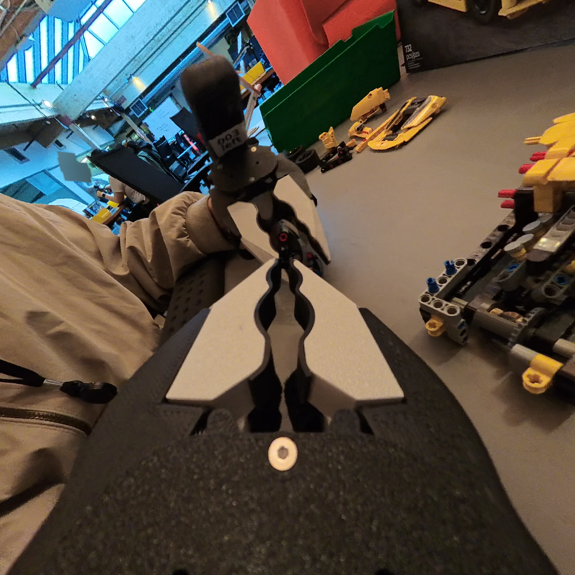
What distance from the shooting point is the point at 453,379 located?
0.467ft

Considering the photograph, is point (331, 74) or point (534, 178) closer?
point (534, 178)

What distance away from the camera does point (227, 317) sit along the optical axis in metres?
0.091

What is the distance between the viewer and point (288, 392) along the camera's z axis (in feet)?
0.640

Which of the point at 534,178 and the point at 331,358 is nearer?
the point at 331,358

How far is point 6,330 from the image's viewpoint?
0.796ft

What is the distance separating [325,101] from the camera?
0.488 meters

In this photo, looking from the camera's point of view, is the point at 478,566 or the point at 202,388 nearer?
the point at 478,566

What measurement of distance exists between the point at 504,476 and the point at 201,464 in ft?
0.462

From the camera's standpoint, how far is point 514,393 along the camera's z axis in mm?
125

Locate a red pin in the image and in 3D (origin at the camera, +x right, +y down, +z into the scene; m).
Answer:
(282, 238), at (-0.003, -0.030, 0.148)

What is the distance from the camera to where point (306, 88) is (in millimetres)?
467

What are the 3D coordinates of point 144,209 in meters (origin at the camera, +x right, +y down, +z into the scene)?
(-1.807, -0.986, 3.048)

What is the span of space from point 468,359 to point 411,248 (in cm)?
10.7

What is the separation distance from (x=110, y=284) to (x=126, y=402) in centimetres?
34.6

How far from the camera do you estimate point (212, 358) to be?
0.247 ft

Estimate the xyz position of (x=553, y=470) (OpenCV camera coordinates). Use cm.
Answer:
(11.4, 7.9, 10.4)

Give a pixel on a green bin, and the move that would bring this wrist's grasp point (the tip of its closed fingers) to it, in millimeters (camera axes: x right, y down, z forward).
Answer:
(326, 93), offset (79, -370, 327)

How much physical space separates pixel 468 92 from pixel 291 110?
11.89 inches
